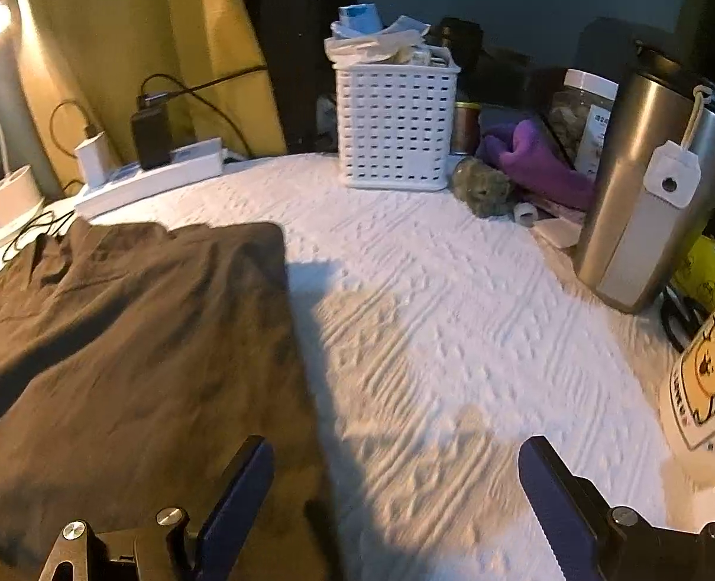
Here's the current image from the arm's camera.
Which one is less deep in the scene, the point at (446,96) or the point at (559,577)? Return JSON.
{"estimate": "point at (559,577)"}
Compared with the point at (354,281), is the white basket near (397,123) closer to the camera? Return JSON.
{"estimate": false}
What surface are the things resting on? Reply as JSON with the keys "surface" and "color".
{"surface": "textured cloth", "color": "white"}
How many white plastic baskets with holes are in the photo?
Just one
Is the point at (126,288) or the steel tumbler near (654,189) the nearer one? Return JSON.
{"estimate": "steel tumbler near (654,189)"}
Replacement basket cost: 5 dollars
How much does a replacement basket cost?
A replacement basket costs 5 dollars.
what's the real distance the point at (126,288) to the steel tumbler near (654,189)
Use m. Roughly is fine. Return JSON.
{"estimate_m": 0.30}
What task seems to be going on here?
The gripper seems to be getting ready to handle or fold the brown garment laid out in front of it.
